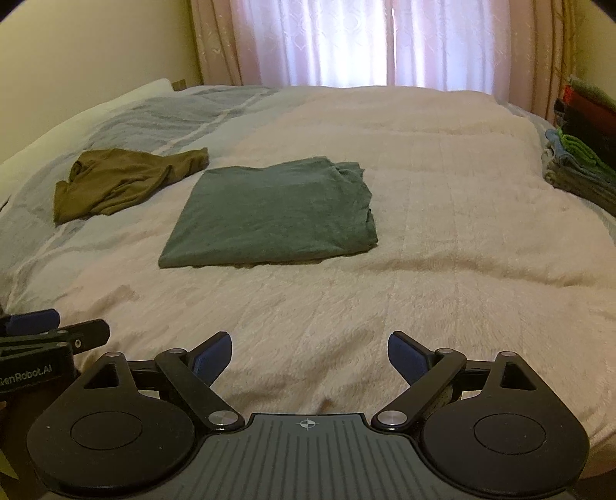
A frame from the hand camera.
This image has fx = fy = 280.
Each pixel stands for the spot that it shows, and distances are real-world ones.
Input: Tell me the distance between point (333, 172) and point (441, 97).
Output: 37.5 in
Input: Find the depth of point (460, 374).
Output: 3.0 in
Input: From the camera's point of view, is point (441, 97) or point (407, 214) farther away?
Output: point (441, 97)
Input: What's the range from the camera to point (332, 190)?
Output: 15.9 in
